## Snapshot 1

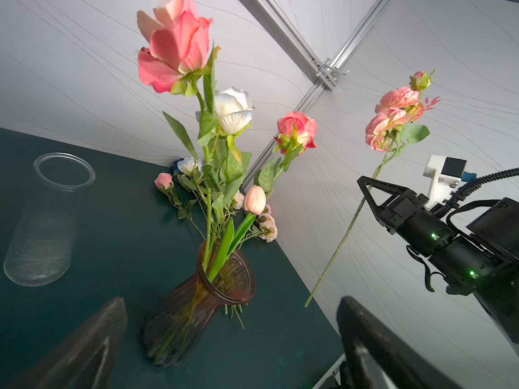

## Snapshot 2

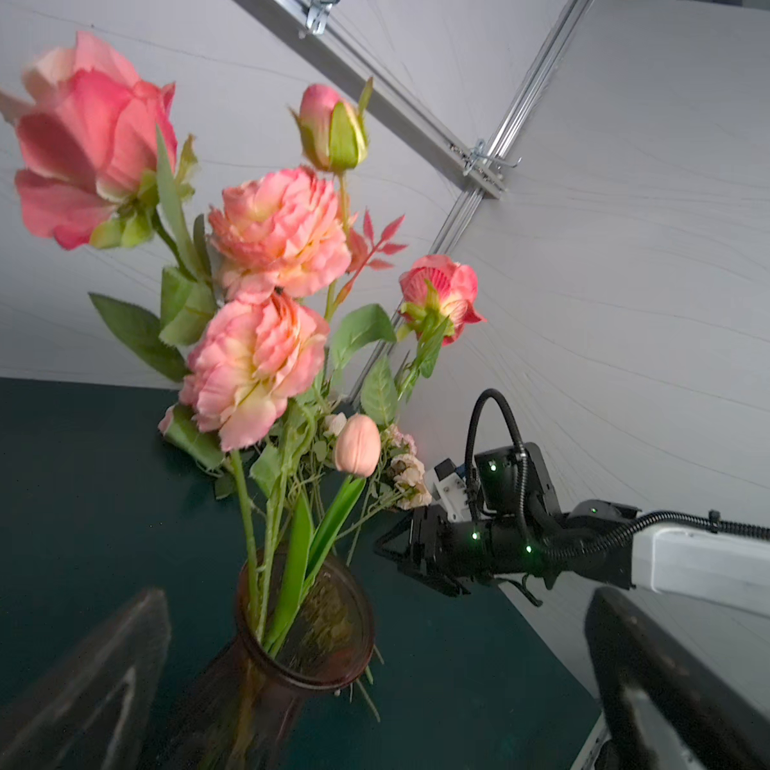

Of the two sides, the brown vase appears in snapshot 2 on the left.
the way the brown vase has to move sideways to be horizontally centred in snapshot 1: right.
